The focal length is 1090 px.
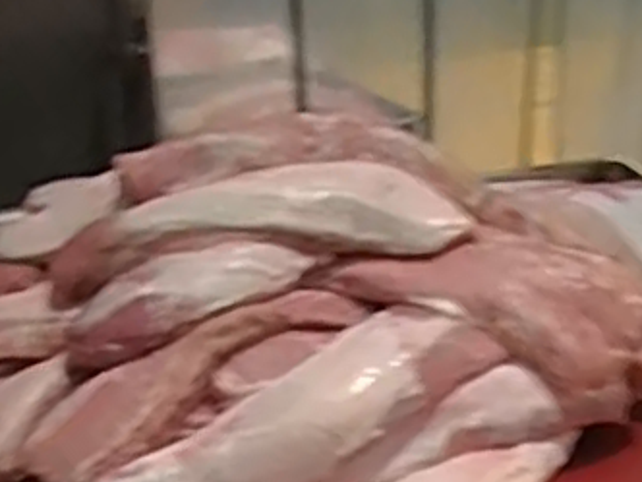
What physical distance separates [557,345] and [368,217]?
258 millimetres

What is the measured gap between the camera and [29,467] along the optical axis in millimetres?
1102

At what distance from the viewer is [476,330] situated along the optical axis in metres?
1.195

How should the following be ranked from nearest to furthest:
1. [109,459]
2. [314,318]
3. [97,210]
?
1. [109,459]
2. [314,318]
3. [97,210]

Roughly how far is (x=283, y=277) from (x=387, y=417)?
0.722 ft

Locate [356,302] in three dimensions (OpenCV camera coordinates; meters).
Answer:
(0.040, 0.070, 1.224)

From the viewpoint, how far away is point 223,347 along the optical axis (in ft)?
3.818

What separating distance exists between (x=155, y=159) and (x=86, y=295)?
173mm

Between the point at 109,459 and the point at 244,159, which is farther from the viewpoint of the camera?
the point at 244,159

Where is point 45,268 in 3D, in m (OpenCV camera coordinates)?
(-0.327, 0.033, 1.312)

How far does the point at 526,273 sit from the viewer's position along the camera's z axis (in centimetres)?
119.0

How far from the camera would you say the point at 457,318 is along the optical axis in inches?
47.10

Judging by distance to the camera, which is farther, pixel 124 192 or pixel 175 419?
pixel 124 192

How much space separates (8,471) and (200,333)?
0.237 meters

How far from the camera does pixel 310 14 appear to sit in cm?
289.0

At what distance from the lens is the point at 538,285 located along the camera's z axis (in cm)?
118.8

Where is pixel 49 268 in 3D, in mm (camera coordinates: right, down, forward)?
(-314, 32, 1278)

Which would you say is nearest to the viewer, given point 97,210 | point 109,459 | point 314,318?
point 109,459

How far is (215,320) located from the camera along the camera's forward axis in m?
1.165

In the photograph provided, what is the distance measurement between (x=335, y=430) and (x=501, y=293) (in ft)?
0.856

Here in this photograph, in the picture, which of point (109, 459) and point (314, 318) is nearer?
point (109, 459)

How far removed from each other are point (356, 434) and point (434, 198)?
1.069 feet

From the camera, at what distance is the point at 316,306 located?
3.983 feet
